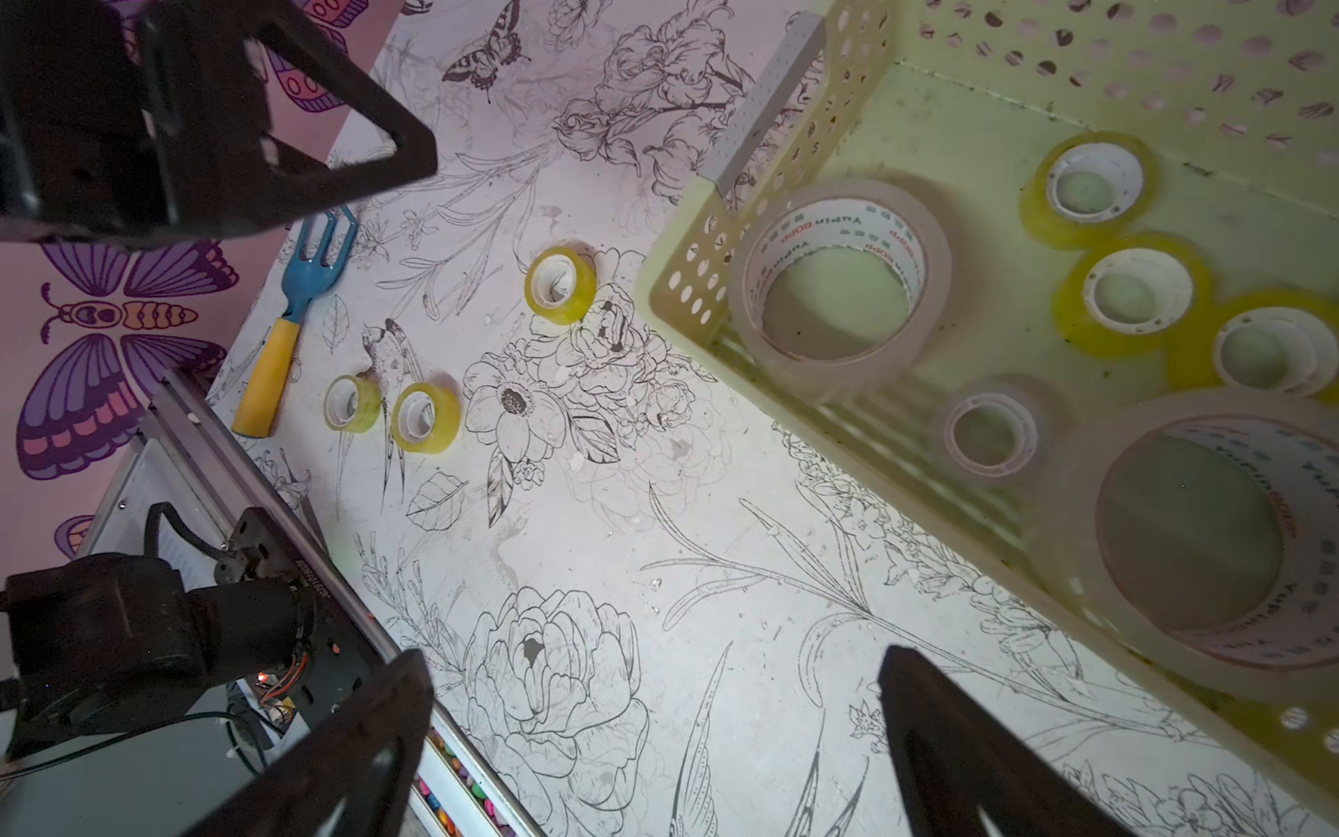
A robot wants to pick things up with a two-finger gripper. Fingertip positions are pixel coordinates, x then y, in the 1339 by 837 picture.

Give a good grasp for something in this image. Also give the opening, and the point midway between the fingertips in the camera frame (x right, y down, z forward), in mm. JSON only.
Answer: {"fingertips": [[538, 333], [591, 246]], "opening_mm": 67, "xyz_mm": [-64, -78, 326]}

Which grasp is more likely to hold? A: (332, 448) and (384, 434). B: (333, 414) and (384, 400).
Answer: B

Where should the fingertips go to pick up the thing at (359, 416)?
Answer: [[349, 446], [365, 366]]

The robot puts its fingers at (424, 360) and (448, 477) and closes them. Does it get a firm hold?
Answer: Yes

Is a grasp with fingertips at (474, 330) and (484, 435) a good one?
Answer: No

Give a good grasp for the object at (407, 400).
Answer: [[421, 470], [440, 371]]

